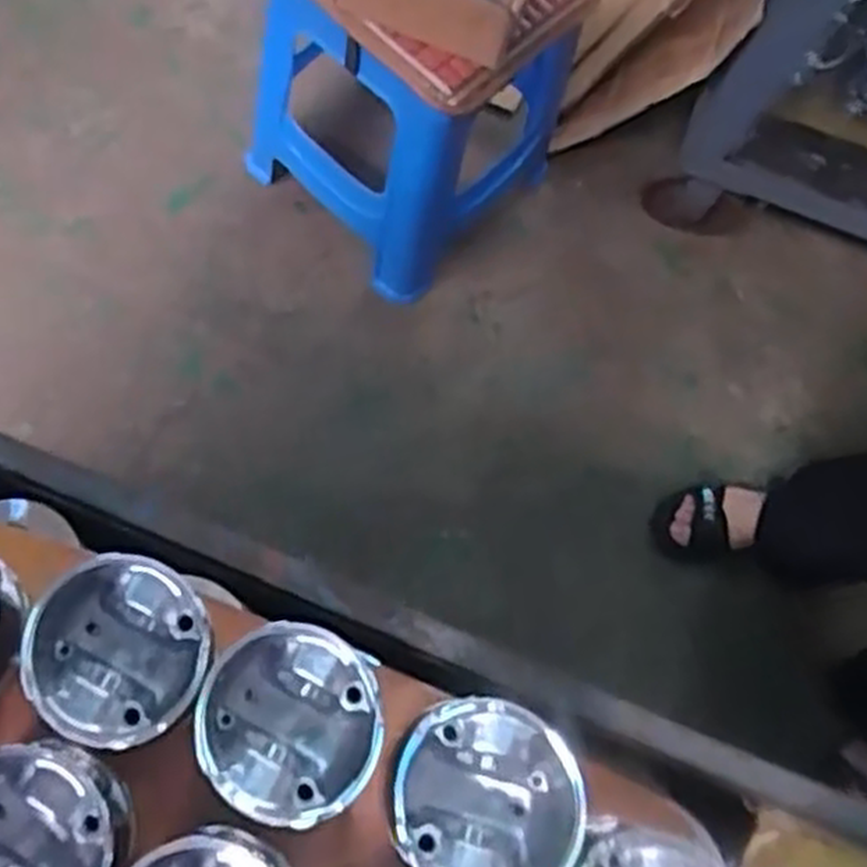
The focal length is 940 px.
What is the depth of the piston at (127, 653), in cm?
51.3
